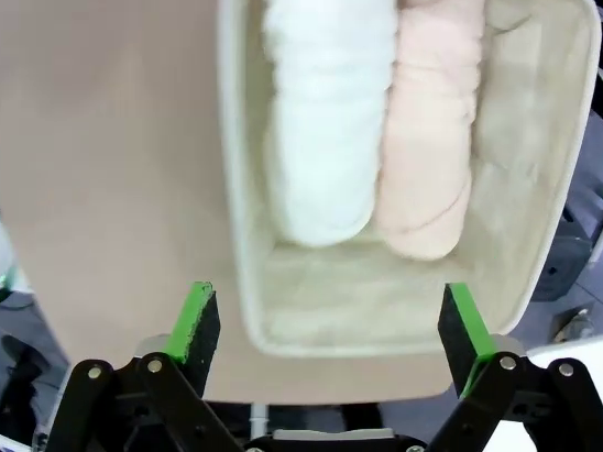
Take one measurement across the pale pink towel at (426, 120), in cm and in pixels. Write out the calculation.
Physical size ~ 5.6 cm
Opposite edges: (388, 116), (470, 125)
Size in the image = sqrt((470 - 388)**2 + (125 - 116)**2) = 82 px
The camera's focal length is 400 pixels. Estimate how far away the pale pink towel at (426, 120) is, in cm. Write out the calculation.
Distance = focal length * physical size / size in the image = 400 * 5.6 / 82 = 27.3 cm
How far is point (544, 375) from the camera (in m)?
0.094
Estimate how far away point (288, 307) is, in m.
0.322
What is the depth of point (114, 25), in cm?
27.0
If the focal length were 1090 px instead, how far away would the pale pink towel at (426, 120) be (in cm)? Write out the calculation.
Distance = focal length * physical size / size in the image = 1090 * 5.6 / 82 = 74.4 cm
